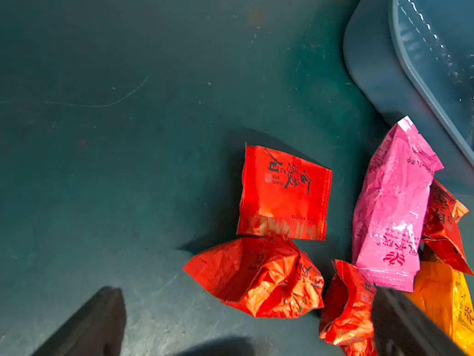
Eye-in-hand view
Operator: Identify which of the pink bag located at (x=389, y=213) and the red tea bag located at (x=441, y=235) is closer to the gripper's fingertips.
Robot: pink bag
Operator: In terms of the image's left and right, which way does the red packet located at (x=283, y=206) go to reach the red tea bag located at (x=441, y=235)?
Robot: right
